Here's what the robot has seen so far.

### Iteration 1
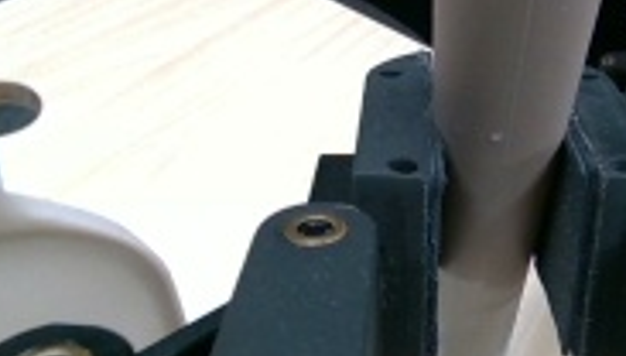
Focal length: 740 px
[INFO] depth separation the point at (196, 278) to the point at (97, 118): 7.5 centimeters.
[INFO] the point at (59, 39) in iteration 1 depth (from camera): 51.6 centimeters.

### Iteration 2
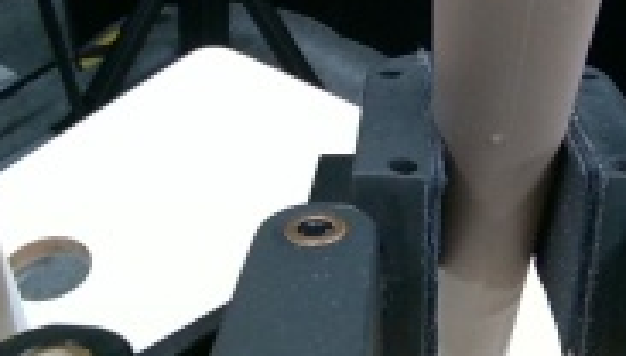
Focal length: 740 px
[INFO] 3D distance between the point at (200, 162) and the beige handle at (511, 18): 48.6 centimeters.

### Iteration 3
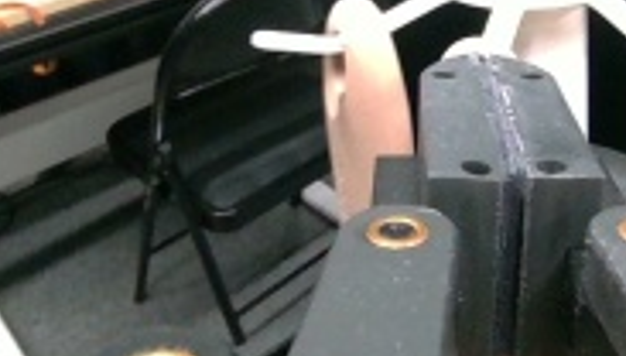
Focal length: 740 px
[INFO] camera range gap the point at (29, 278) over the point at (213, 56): 73.3 centimeters.
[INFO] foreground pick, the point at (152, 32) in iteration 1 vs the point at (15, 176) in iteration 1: The point at (15, 176) in iteration 1.
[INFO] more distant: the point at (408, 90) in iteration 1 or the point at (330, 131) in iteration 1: The point at (330, 131) in iteration 1.
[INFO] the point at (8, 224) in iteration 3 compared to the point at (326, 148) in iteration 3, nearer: The point at (326, 148) in iteration 3.
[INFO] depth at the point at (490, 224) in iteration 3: 8.6 centimeters.
